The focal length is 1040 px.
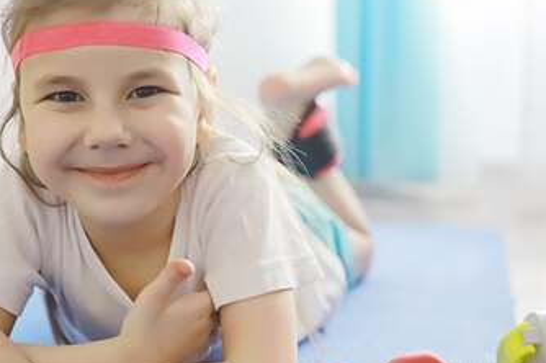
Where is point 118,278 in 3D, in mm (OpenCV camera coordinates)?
(-149, 94, 1008)

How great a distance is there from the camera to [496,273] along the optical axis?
1609 millimetres

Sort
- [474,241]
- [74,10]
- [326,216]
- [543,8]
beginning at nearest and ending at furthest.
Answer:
[74,10], [326,216], [474,241], [543,8]

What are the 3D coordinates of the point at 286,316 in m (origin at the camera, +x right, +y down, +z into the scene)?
(0.01, 0.12, 0.92)

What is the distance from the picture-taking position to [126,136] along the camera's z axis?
875mm

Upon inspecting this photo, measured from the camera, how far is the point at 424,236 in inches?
79.1

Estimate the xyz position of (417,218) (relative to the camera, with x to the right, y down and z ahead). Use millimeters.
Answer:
(325, 83, 2340)

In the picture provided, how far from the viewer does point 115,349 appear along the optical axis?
912 millimetres

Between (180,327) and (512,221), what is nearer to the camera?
(180,327)

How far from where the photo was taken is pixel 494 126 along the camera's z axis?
2.79m

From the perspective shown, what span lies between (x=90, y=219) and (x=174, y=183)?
0.09 metres

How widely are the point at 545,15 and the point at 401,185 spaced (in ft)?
2.04

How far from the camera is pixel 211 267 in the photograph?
951 millimetres

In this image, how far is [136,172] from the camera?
0.91m

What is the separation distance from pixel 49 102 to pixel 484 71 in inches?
77.1

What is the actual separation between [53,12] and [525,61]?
181cm

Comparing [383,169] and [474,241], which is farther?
[383,169]

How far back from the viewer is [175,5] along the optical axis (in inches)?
36.9

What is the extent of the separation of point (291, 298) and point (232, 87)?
6.25ft

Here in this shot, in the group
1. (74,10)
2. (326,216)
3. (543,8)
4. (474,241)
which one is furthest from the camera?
(543,8)

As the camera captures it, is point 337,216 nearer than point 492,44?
Yes

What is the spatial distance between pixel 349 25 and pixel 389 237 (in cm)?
93

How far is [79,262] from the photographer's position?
1.00 m
